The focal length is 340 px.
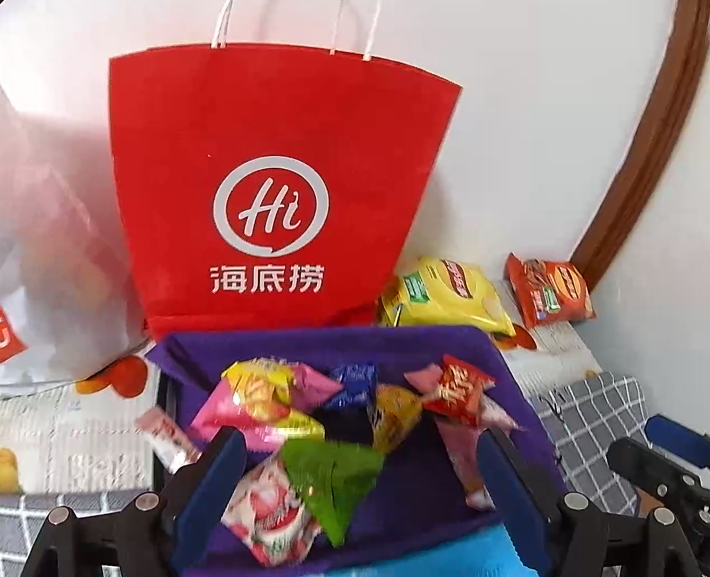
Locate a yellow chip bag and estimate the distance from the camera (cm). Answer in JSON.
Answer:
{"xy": [443, 294], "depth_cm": 39.5}

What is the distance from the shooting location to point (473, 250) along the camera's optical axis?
0.492 meters

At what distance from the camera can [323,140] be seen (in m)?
0.214

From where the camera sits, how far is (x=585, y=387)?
0.376 metres

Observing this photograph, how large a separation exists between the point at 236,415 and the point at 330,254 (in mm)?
145

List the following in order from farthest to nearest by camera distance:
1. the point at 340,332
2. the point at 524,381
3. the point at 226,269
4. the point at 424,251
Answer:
the point at 424,251, the point at 524,381, the point at 340,332, the point at 226,269

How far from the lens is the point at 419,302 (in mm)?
373

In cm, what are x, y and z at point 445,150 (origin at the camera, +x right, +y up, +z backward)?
(10.5, 16.7, -37.6)

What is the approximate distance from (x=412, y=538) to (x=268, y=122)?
0.973ft

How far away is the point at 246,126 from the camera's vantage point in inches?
7.60

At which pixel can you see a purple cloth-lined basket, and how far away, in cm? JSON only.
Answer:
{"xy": [412, 345], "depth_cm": 34.9}

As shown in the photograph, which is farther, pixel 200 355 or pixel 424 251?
pixel 424 251

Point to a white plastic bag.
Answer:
[4,241]

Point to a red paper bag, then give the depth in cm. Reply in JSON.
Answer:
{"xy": [278, 197], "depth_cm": 23.6}

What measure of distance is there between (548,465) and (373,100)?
0.329m

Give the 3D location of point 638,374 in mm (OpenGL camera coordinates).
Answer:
(520, -133, -454)

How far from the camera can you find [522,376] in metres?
0.379

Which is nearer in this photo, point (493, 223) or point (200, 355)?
point (200, 355)

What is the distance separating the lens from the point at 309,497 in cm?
18.9

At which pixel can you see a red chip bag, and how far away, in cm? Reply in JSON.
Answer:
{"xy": [549, 292], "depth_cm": 47.5}

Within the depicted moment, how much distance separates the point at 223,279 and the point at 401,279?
20.1 cm

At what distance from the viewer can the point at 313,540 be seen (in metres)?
0.190
